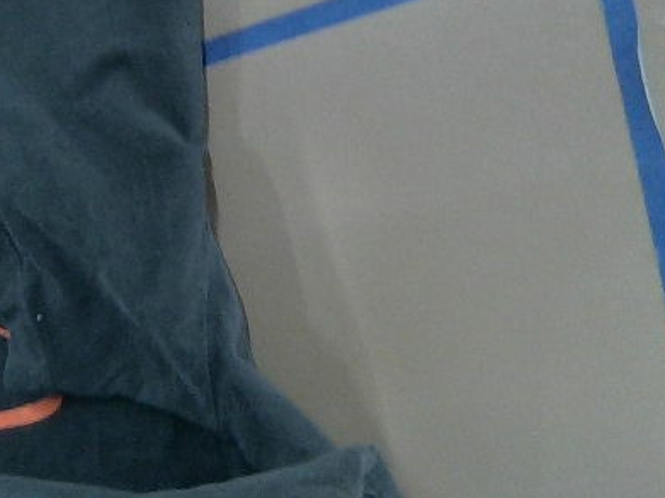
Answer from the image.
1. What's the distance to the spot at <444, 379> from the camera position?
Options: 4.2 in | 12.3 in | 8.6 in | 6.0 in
12.3 in
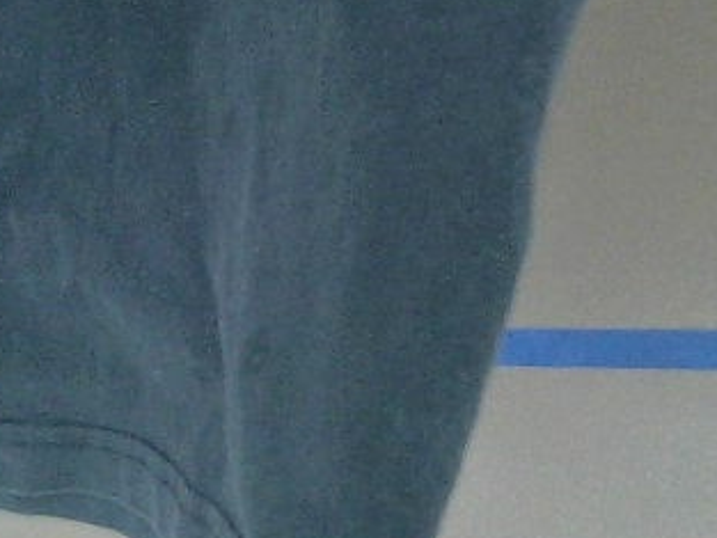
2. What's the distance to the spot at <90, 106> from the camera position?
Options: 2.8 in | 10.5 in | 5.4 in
10.5 in
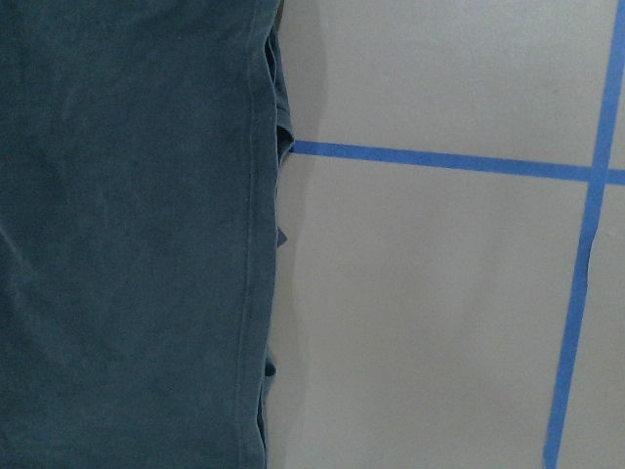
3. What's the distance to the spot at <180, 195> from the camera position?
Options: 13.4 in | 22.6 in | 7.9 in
13.4 in
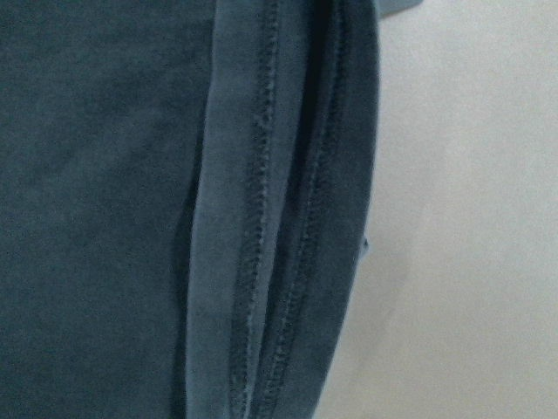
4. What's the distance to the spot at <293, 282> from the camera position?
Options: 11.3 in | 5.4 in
5.4 in
